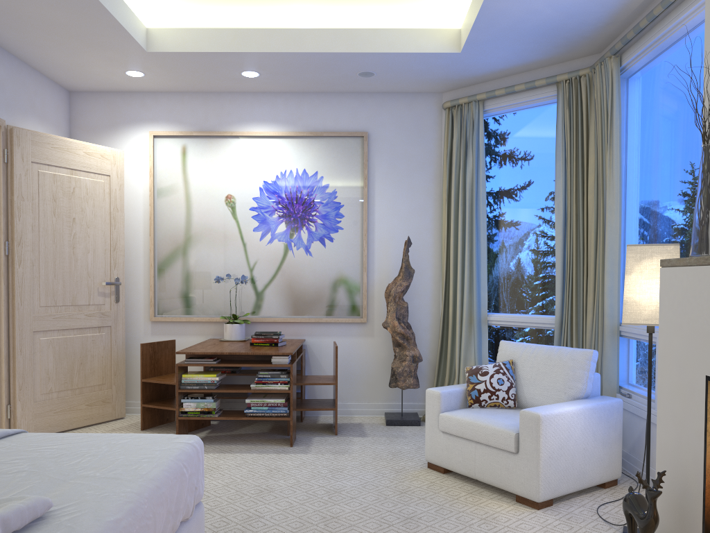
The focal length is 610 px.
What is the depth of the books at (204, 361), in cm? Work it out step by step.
Edge pixels: (184, 360), (220, 360)
Physical span ~ 23.2 cm
Span in the image = 220 - 184 = 36 px
Depth = focal length * physical span / span in the image = 610 * 23.2 / 36 = 393.1 cm
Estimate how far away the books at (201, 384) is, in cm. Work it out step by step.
Edge pixels: (181, 385), (220, 384)
Physical span ~ 25.4 cm
Span in the image = sqrt((220 - 181)**2 + (385 - 384)**2) = 39 px
Depth = focal length * physical span / span in the image = 610 * 25.4 / 39 = 397.3 cm
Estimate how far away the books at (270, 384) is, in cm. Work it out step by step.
Edge pixels: (250, 384), (289, 385)
Physical span ~ 25.5 cm
Span in the image = sqrt((289 - 250)**2 + (385 - 384)**2) = 39 px
Depth = focal length * physical span / span in the image = 610 * 25.5 / 39 = 398.8 cm
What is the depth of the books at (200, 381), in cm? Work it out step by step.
Edge pixels: (181, 381), (221, 381)
Physical span ~ 26.2 cm
Span in the image = 221 - 181 = 40 px
Depth = focal length * physical span / span in the image = 610 * 26.2 / 40 = 399.6 cm
